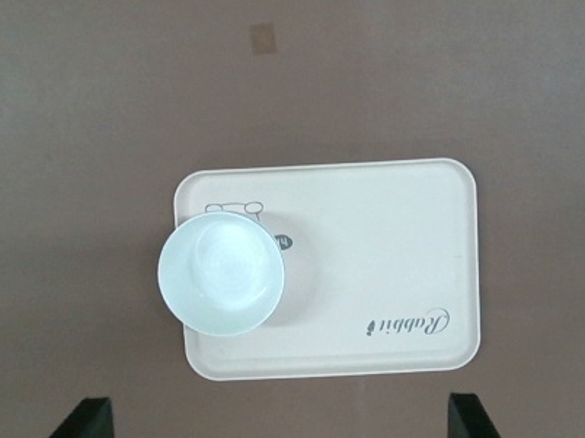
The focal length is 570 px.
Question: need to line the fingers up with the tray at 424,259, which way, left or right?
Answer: Right, judging by the image.

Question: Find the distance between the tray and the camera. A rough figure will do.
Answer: 580 millimetres or so.

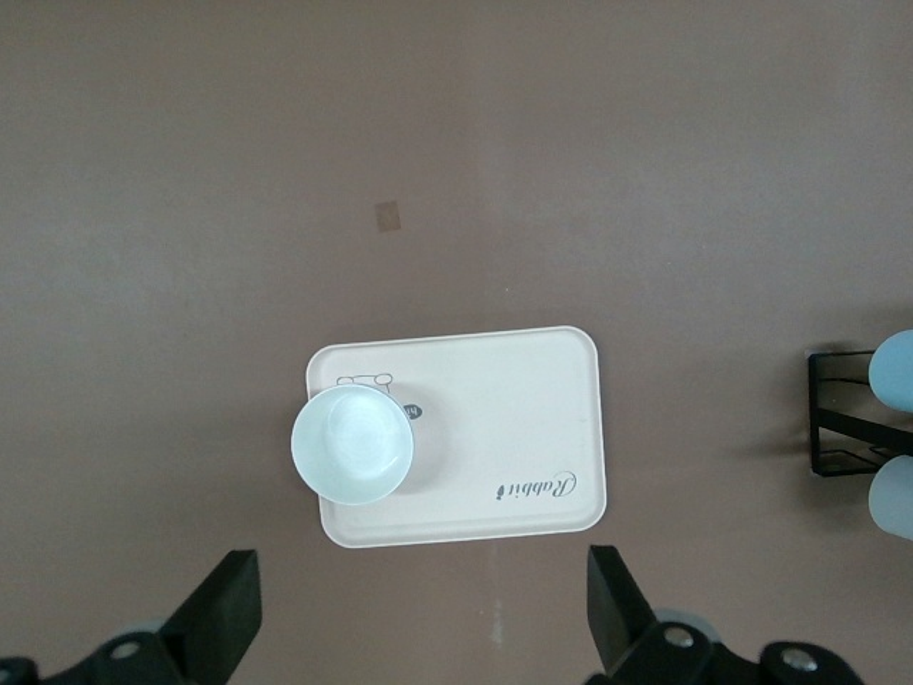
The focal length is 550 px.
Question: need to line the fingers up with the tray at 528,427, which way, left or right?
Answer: Right, judging by the image.

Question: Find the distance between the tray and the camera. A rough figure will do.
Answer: 588 millimetres or so.

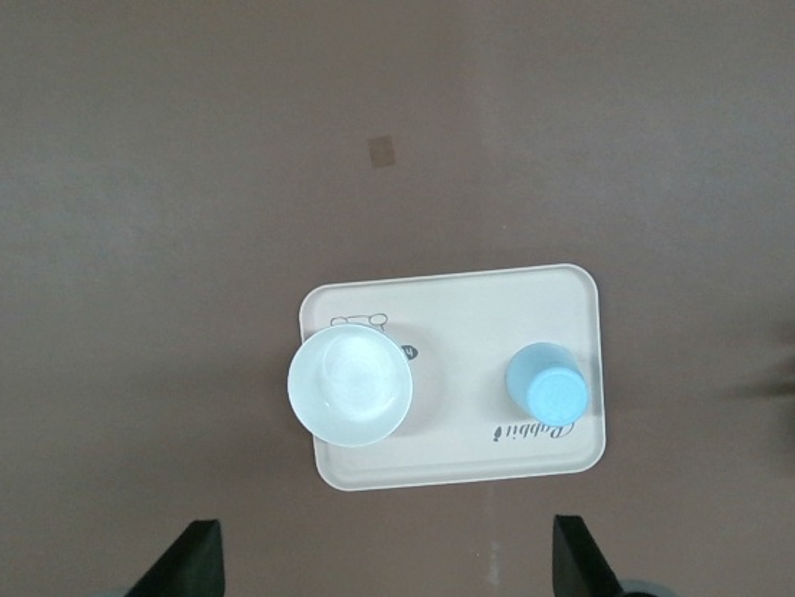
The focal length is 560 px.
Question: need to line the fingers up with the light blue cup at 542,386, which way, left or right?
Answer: Right, judging by the image.

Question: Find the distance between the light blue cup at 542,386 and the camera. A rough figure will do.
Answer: 489 millimetres or so.

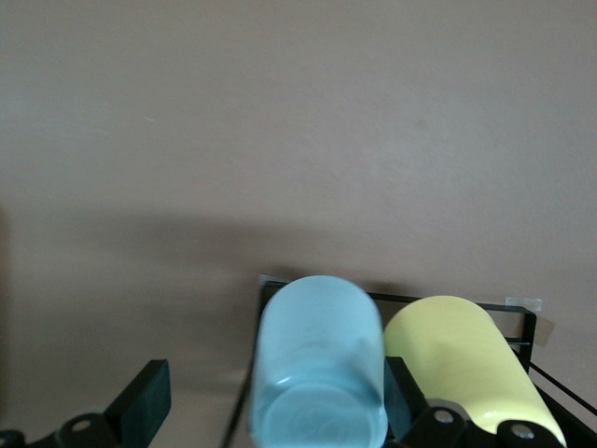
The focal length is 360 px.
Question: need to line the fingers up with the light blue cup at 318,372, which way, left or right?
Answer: Right, judging by the image.

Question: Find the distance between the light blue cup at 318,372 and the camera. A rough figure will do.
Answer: 152 millimetres or so.

